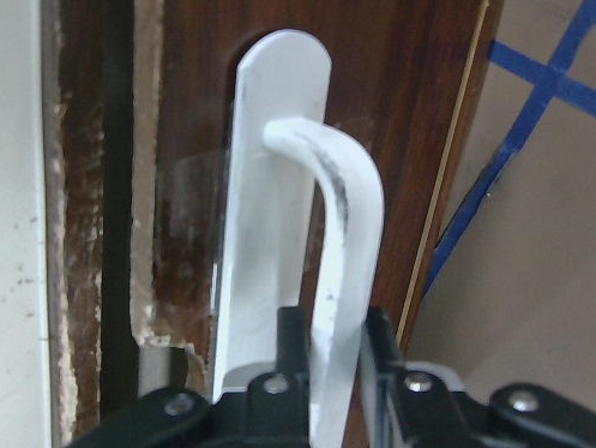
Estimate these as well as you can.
Q1. Less than 0.3 meters between the lens and the white bar at column 343, row 202? Write 1 for yes and 0 for no.
A1. 1

Q2. Distance from camera: which is greater, pixel column 332, row 114 or pixel column 287, row 57?
A2. Pixel column 332, row 114

Q3. Estimate the distance from the camera to pixel column 88, row 322. [meters]
A3. 0.162 meters

Q4. Which has the larger distance to the camera, pixel column 241, row 251 or pixel column 392, row 15?
A4. Pixel column 392, row 15

Q5. What's the z-distance of pixel column 591, row 363 from the camera in meters?
A5. 0.262 meters

Q6. What is the distance between the camera and pixel column 299, row 227 in meters?
A6. 0.157 meters

